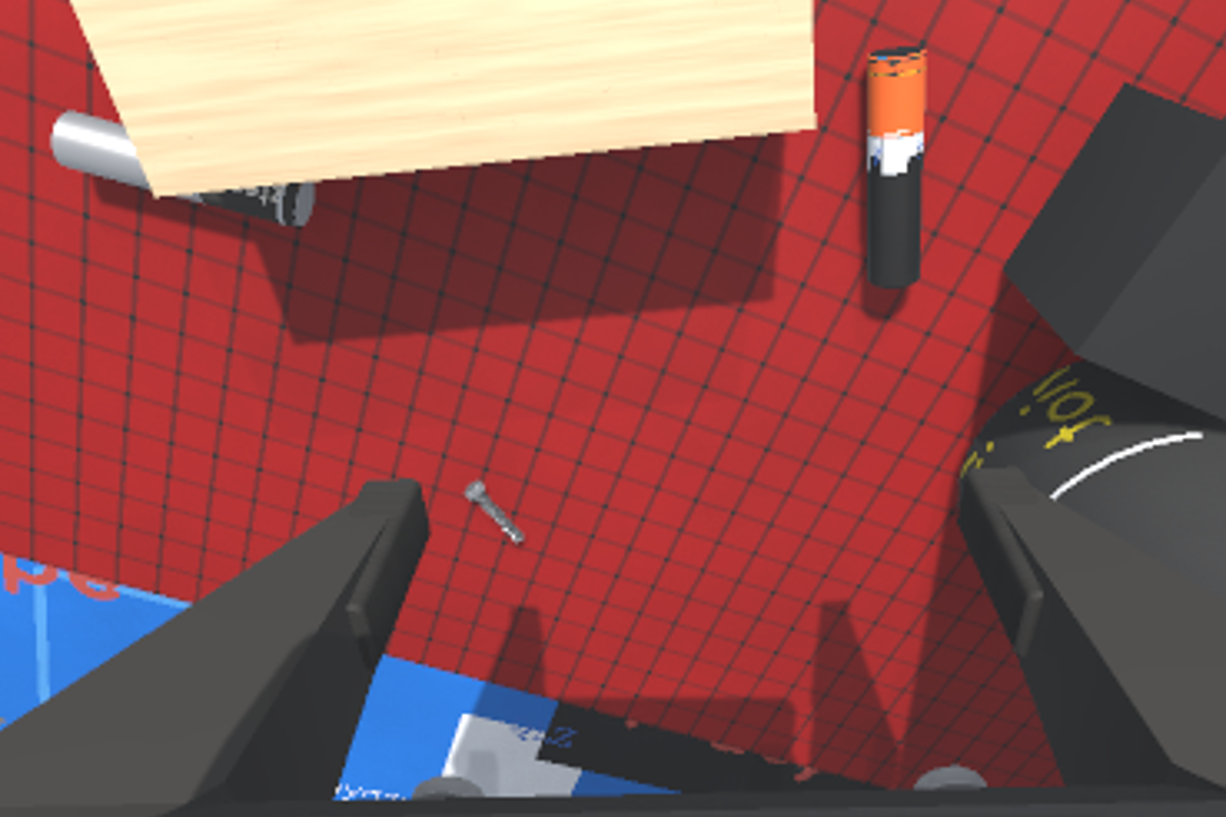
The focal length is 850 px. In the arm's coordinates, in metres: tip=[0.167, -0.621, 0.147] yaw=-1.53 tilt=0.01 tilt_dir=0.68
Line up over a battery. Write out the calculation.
Battery: pixel (895, 164)
Spot straight below the gripper: (692, 283)
Offset right in the image ≈ 0.039 m
Offset up in the image ≈ 0.026 m
Image right, in the arm's axes = (cos(yaw), sin(yaw)) = (cos(-1.53), sin(-1.53)) = (0.041, -0.999)
Image up, in the arm's axes = (-sin(yaw), cos(yaw)) = (0.999, 0.041)
Move = offset right × image right + offset up × image up = 0.039 × (0.041, -0.999) + 0.026 × (0.999, 0.041) = (0.028, -0.038) m
Target = tip + move = (0.167, -0.621) + (0.028, -0.038) = (0.195, -0.659) m
Length of the move = √(0.028² + (-0.038)²) = 0.047 m
Already lined up (within 0.02 m)? 0.047 ≥ 0.02, so no
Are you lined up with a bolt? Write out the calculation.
Bolt: pixel (493, 509)
Spot straight below the gripper: (692, 283)
Offset right in the image ≈ -0.049 m
Offset up in the image ≈ -0.057 m
Image right, in the arm's axes = (cos(yaw), sin(yaw)) = (cos(-1.53), sin(-1.53)) = (0.041, -0.999)
Image up, in the arm's axes = (-sin(yaw), cos(yaw)) = (0.999, 0.041)
Move = offset right × image right + offset up × image up = -0.049 × (0.041, -0.999) + (-0.057) × (0.999, 0.041) = (-0.059, 0.047) m
Target = tip + move = (0.167, -0.621) + (-0.059, 0.047) = (0.108, -0.574) m
Length of the move = √((-0.059)² + 0.047²) = 0.075 m
Lined up (within 0.02 m)? 0.075 ≥ 0.02, so no
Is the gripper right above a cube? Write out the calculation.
Cube: pixel (1207, 257)
Spot straight below the gripper: (692, 283)
Offset right in the image ≈ 0.084 m
Offset up in the image ≈ 0.019 m
Image right, in the arm's axes = (cos(yaw), sin(yaw)) = (cos(-1.53), sin(-1.53)) = (0.041, -0.999)
Image up, in the arm's axes = (-sin(yaw), cos(yaw)) = (0.999, 0.041)
Move = offset right × image right + offset up × image up = 0.084 × (0.041, -0.999) + 0.019 × (0.999, 0.041) = (0.022, -0.083) m
Target = tip + move = (0.167, -0.621) + (0.022, -0.083) = (0.189, -0.704) m
Length of the move = √(0.022² + (-0.083)²) = 0.086 m
Lined up (within 0.02 m)? 0.086 ≥ 0.02, so no
